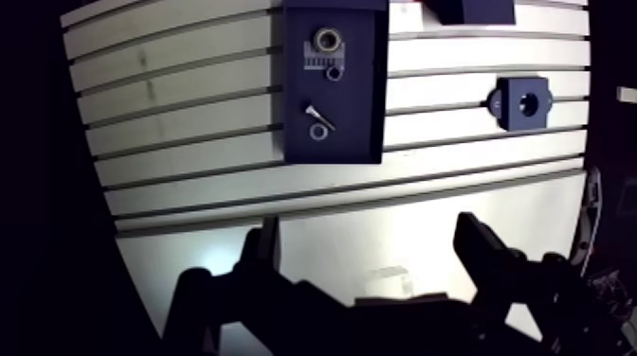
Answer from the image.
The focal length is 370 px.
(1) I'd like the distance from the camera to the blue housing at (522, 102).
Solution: 0.461 m
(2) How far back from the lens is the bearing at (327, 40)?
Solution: 0.422 m
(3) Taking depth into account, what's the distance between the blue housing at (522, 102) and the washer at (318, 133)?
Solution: 0.310 m
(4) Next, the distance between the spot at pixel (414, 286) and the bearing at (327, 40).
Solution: 0.404 m
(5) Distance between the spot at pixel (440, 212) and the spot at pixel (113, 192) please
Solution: 0.493 m
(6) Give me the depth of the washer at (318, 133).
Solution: 0.468 m
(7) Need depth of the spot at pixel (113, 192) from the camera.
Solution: 0.500 m
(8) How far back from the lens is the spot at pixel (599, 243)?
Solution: 1.681 m
